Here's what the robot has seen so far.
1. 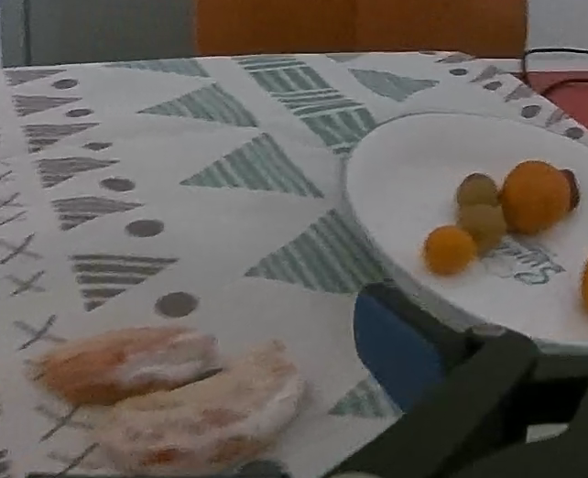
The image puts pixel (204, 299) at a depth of 31.2 cm.
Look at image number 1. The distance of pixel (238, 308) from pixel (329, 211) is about 9.7 cm.
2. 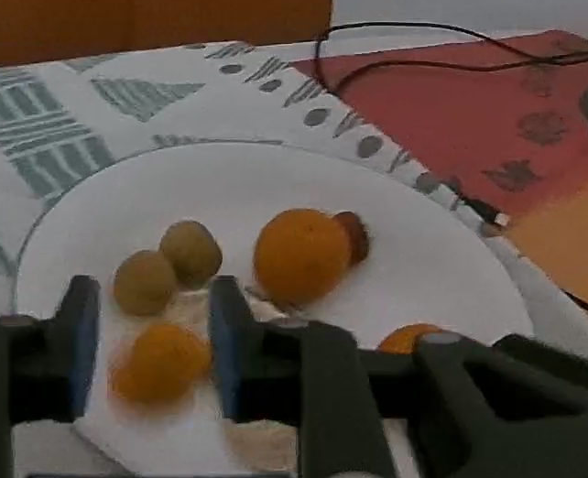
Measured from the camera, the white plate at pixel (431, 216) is 33.2 cm away.
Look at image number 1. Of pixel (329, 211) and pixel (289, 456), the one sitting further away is pixel (329, 211).
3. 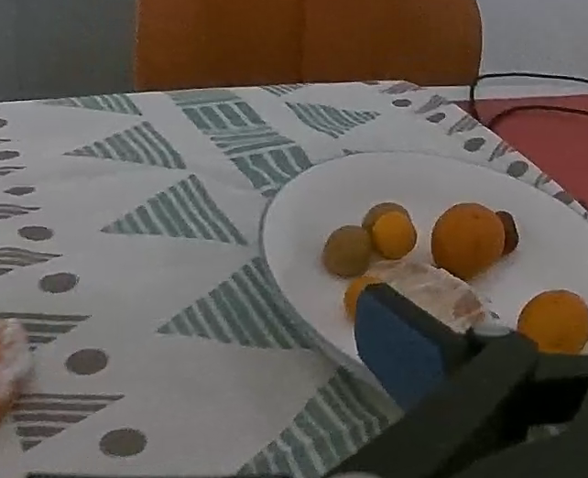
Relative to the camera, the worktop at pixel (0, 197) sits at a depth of 37.7 cm.
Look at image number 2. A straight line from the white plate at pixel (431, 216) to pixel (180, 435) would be 16.4 cm long.
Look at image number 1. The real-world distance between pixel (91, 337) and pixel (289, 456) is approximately 9.3 cm.
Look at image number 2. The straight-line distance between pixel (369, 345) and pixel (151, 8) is 57.3 cm.
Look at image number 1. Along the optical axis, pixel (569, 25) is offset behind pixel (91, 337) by 84.5 cm.
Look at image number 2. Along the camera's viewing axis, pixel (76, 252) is 26.9 cm out.
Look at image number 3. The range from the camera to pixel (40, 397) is 27.1 cm.
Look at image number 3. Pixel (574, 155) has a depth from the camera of 57.5 cm.
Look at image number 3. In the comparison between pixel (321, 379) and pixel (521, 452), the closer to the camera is pixel (521, 452).
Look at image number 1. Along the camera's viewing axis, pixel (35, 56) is 163.0 cm out.
